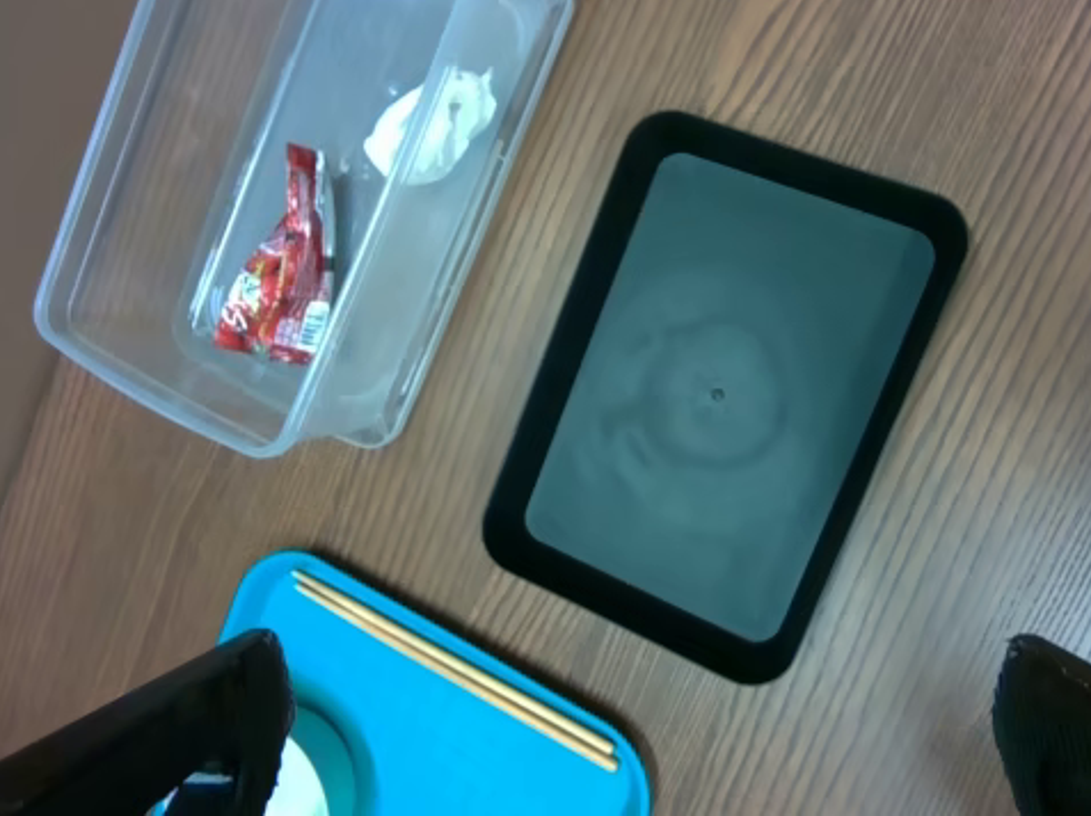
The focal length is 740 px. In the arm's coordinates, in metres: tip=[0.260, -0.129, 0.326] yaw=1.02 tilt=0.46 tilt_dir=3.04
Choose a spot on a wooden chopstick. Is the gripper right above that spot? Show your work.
Wooden chopstick: at (479, 682)
Spot straight below the gripper: (765, 455)
Offset right in the picture ≈ -0.174 m
Offset up in the picture ≈ -0.147 m
Picture right, in the arm's axes = (cos(yaw), sin(yaw)) = (cos(1.02), sin(1.02)) = (0.523, 0.852)
Picture up, in the arm's axes = (-sin(yaw), cos(yaw)) = (-0.852, 0.523)
Move = offset right × picture right + offset up × picture up = -0.174 × (0.523, 0.852) + (-0.147) × (-0.852, 0.523) = (0.034, -0.225) m
New position = tip + move = (0.260, -0.129) + (0.034, -0.225) = (0.294, -0.354) m
Length of the move = √(0.034² + (-0.225)²) = 0.228 m
Lined up (within 0.02 m)? 0.228 ≥ 0.02, so no
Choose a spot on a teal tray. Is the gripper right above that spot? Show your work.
Teal tray: at (449, 757)
Spot straight below the gripper: (765, 455)
Offset right in the picture ≈ -0.197 m
Offset up in the picture ≈ -0.199 m
Picture right, in the arm's axes = (cos(yaw), sin(yaw)) = (cos(1.02), sin(1.02)) = (0.523, 0.852)
Picture up, in the arm's axes = (-sin(yaw), cos(yaw)) = (-0.852, 0.523)
Move = offset right × picture right + offset up × picture up = -0.197 × (0.523, 0.852) + (-0.199) × (-0.852, 0.523) = (0.067, -0.272) m
New position = tip + move = (0.260, -0.129) + (0.067, -0.272) = (0.327, -0.401) m
Length of the move = √(0.067² + (-0.272)²) = 0.280 m
Lined up (within 0.02 m)? 0.280 ≥ 0.02, so no
